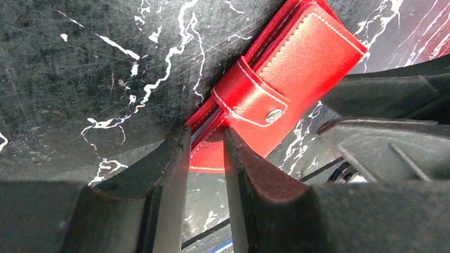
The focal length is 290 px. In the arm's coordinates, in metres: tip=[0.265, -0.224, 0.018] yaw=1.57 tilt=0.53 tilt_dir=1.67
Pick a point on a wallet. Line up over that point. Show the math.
Wallet: pixel (305, 52)
Spot straight below the gripper: (204, 130)
Error right in the image ≈ 0.047 m
Error up in the image ≈ 0.039 m
Image right, in the arm's axes = (cos(yaw), sin(yaw)) = (cos(1.57), sin(1.57)) = (0.001, 1.000)
Image up, in the arm's axes = (-sin(yaw), cos(yaw)) = (-1.000, 0.001)
Move = error right × image right + error up × image up = 0.047 × (0.001, 1.000) + 0.039 × (-1.000, 0.001) = (-0.039, 0.047) m
Goal = tip + move = (0.265, -0.224) + (-0.039, 0.047) = (0.226, -0.177) m
Distance to move = √((-0.039)² + 0.047²) = 0.061 m
Lined up before the move (within 0.02 m)? 0.061 ≥ 0.02, so no
